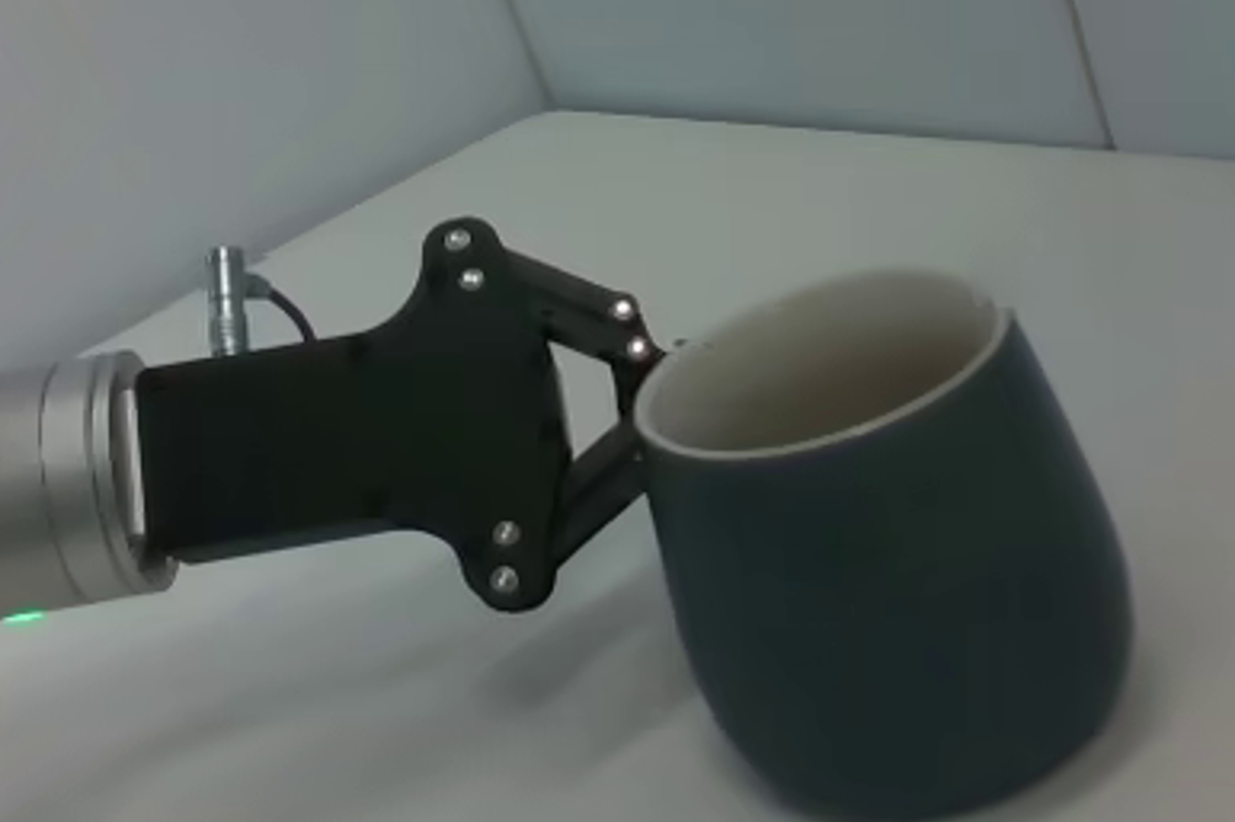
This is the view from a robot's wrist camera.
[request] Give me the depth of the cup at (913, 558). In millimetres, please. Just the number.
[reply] 374
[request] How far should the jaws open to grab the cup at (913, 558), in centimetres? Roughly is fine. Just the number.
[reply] 9
